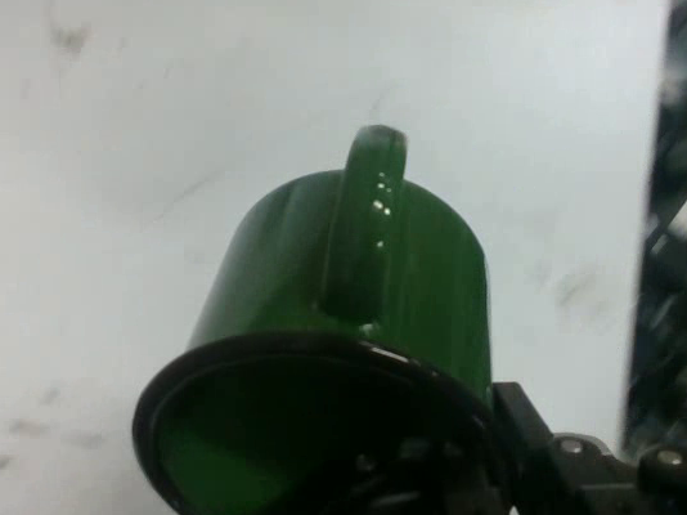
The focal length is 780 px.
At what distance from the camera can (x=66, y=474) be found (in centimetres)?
40.9

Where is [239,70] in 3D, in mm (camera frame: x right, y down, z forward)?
(-55, -100, 423)

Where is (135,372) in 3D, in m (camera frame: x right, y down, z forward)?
(-0.108, 0.060, 0.412)

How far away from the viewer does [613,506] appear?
107 mm

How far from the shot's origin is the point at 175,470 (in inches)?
6.87

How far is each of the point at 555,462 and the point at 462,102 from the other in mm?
322

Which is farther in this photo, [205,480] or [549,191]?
[549,191]

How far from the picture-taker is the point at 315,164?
421 millimetres

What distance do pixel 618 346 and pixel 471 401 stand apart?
0.310 metres

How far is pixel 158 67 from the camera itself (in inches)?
16.60

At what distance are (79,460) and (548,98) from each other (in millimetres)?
315

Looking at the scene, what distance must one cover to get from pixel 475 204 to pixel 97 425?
23.2 cm

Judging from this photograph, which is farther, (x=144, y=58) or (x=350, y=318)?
(x=144, y=58)

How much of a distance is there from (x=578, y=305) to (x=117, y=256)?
0.248 m

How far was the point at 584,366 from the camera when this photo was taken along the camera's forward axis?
1.377 feet

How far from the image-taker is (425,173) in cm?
42.2

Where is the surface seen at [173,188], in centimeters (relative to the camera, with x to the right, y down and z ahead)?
(-9.0, -3.7, 41.8)

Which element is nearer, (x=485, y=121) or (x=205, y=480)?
(x=205, y=480)

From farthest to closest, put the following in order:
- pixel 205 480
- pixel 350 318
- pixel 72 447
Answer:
pixel 72 447
pixel 205 480
pixel 350 318

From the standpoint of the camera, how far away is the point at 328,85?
0.423 meters

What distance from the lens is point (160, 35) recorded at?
42.3 cm

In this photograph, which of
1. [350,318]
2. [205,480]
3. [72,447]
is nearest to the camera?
[350,318]
